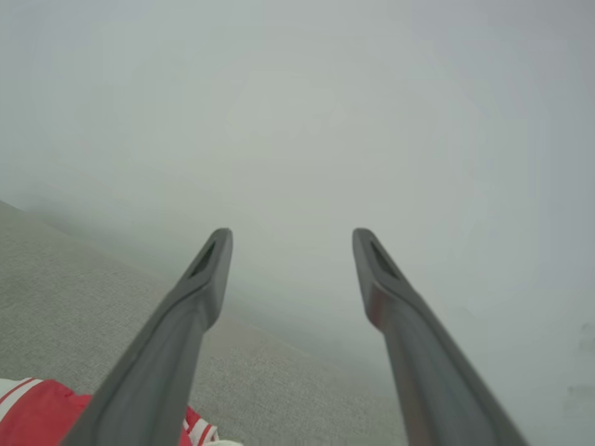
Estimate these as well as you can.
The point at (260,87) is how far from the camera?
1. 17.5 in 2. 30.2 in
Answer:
1
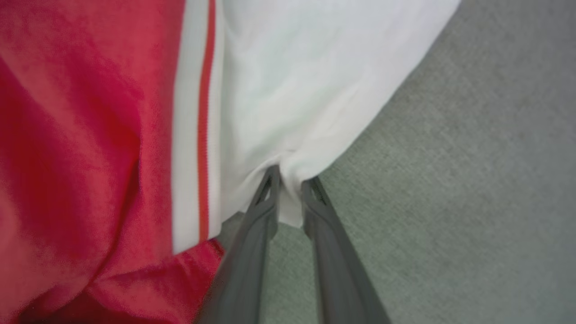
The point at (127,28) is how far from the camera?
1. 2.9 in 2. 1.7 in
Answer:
1
